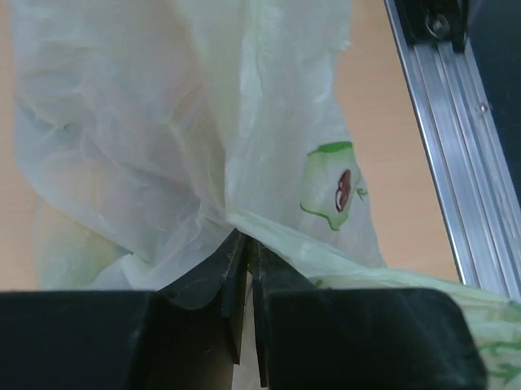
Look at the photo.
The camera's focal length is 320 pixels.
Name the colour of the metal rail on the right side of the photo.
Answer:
The metal rail is silver-grey.
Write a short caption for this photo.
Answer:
A dark gripper holds a crumpled, translucent plastic bag above a light brown surface with a metal rail at its edge.
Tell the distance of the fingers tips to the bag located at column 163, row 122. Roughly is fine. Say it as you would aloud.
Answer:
Eleven centimetres
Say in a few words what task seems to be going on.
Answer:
Gripping or handling a plastic bag.
